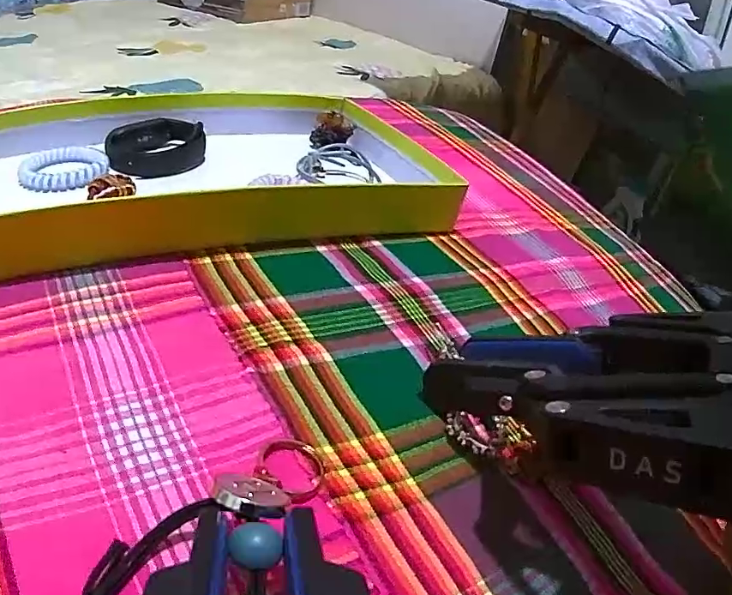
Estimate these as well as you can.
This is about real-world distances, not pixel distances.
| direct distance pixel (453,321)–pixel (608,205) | 133.5 cm |
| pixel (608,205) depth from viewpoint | 137.8 cm |
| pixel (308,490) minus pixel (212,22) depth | -109.6 cm |
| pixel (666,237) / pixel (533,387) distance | 80.5 cm |
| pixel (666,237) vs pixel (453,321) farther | pixel (666,237) |
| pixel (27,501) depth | 11.8 cm |
